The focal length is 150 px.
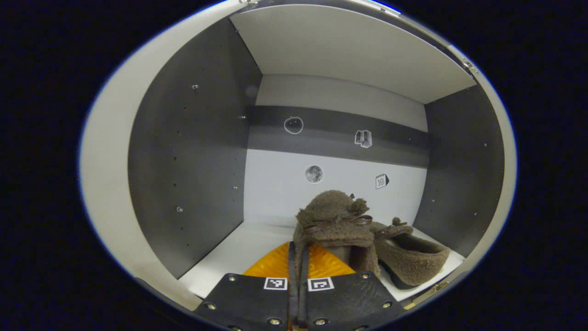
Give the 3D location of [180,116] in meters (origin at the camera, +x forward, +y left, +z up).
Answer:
(0.119, 0.128, 0.065)

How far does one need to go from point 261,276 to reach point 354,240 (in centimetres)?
8.6

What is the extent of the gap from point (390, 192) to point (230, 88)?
0.447 metres

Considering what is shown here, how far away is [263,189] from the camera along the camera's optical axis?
1.113ft

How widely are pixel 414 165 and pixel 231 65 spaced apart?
50.0cm

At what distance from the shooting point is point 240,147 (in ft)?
0.987

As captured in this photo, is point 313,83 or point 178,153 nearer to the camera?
point 178,153

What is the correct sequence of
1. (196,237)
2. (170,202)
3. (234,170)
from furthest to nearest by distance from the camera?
1. (234,170)
2. (196,237)
3. (170,202)

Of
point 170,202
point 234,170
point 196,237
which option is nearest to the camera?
point 170,202

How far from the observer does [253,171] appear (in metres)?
0.338

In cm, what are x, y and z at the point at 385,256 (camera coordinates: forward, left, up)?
(15.7, -14.3, -16.0)

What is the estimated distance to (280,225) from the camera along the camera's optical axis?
0.345 meters

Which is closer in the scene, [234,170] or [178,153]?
[178,153]

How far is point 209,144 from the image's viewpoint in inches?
7.45

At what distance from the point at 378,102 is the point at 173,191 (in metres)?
0.460

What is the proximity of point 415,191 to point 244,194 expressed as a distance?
0.479 meters

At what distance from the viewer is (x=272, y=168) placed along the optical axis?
332mm

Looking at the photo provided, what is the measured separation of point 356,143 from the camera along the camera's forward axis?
316 millimetres

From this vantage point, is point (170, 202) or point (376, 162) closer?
point (170, 202)

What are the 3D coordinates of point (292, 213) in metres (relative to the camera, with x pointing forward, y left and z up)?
(0.339, 0.004, -0.125)

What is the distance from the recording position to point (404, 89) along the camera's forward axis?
0.833ft

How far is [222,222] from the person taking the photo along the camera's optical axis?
24.4cm

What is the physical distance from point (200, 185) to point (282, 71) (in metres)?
0.350
